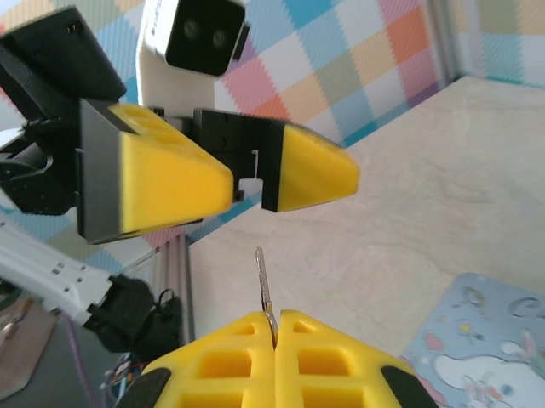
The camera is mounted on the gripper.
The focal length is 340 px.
the point at column 235, row 235 distance from lens - 0.683 m
estimated depth of the point at column 456, row 120 - 0.611 m
d_depth(the point at column 514, row 325, the point at column 165, row 96) - 0.064 m
farther from viewpoint the point at column 33, row 298 vs the point at column 422, row 334 - The point at column 33, row 298
range to the point at column 180, row 245 - 0.753 m
